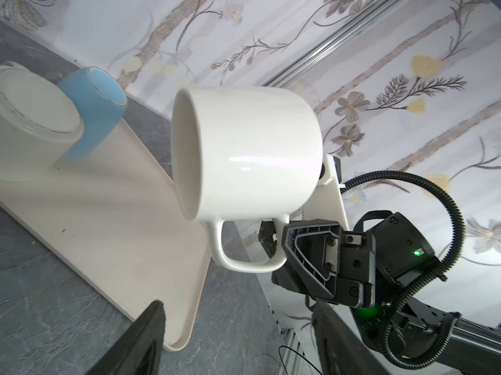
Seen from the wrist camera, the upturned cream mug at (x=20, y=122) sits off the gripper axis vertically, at 5.2 cm up.
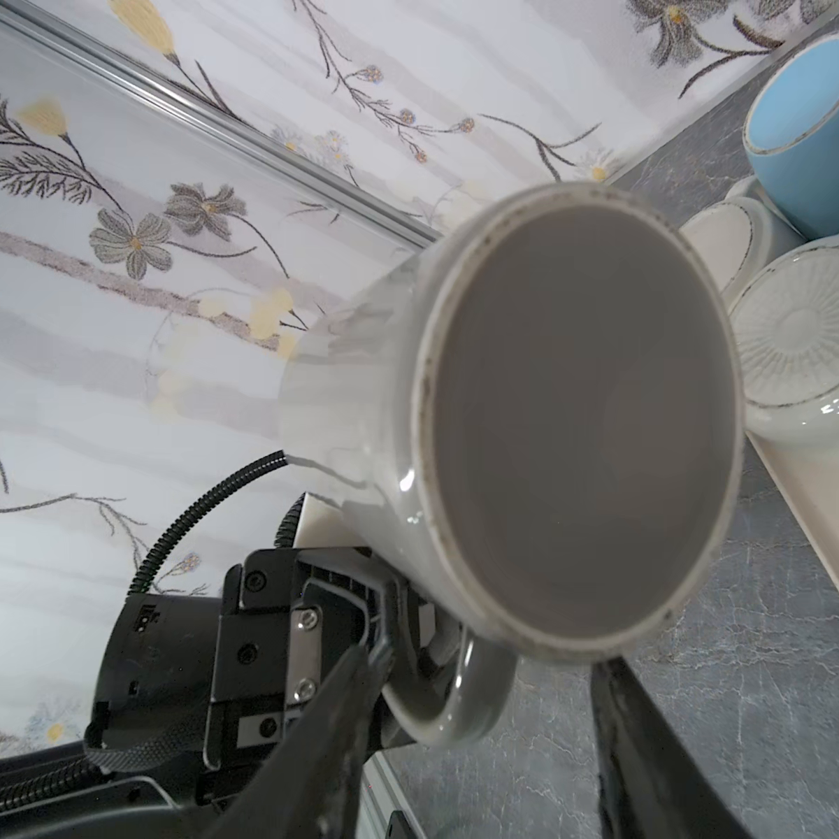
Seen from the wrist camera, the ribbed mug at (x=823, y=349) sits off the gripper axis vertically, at 2.1 cm up.
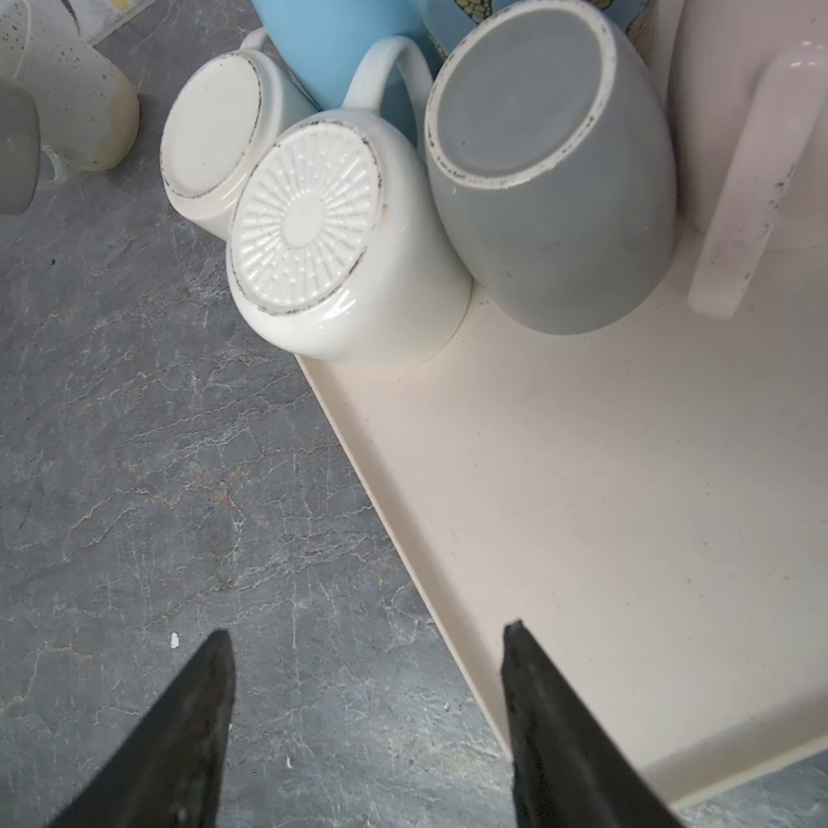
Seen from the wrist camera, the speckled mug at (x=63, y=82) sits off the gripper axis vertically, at 11.6 cm up.
